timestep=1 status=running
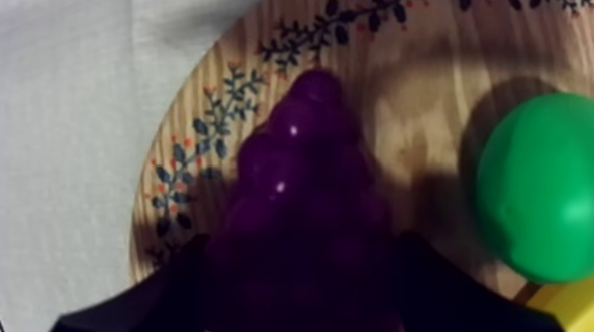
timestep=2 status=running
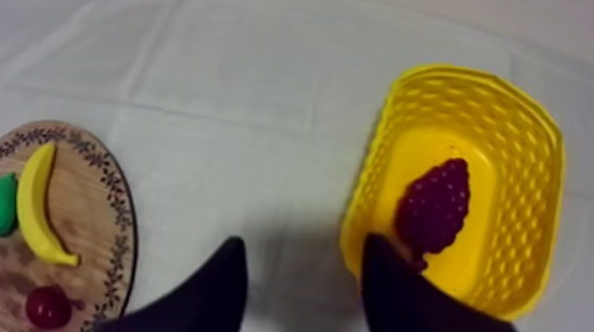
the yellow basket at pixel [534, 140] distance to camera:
319 millimetres
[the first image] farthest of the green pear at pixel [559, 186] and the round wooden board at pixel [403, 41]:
the round wooden board
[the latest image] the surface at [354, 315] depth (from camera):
347 millimetres
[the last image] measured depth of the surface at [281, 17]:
455 millimetres
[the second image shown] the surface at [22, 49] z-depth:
459 millimetres
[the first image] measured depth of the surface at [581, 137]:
88 millimetres
